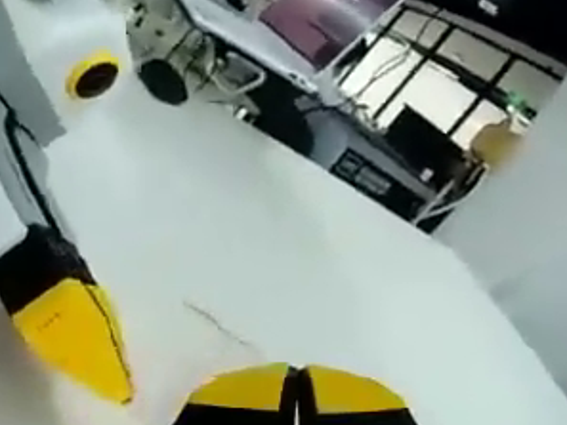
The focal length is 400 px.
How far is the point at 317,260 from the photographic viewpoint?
46.5 centimetres

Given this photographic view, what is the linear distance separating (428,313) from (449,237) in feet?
7.930

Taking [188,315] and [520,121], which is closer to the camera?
[188,315]

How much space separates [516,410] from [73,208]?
647mm

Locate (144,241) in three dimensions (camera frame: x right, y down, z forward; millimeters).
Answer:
(-99, 22, 278)

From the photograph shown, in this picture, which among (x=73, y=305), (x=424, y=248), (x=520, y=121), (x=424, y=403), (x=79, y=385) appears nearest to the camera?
(x=73, y=305)

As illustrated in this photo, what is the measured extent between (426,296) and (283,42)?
1.777 ft

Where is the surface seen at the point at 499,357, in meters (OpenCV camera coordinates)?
(0.415, 0.290, 0.673)

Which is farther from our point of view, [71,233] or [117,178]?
[117,178]

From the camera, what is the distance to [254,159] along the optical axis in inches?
23.40

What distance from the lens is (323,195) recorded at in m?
0.700

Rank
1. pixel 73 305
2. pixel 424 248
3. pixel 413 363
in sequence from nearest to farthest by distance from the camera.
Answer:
pixel 73 305, pixel 413 363, pixel 424 248

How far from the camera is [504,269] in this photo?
2.515 m

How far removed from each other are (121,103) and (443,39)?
14.917 feet

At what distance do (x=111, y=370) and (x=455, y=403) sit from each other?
40.2 centimetres

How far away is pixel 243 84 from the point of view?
208.6cm

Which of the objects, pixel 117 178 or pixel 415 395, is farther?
pixel 415 395

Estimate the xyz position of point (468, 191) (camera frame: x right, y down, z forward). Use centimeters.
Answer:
(133.6, -13.5, 271.5)

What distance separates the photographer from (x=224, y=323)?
0.886 ft

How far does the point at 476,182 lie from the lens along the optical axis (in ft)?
8.737

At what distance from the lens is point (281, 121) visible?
241.4cm

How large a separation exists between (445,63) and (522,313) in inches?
110.73

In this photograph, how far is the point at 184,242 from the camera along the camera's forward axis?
311 millimetres
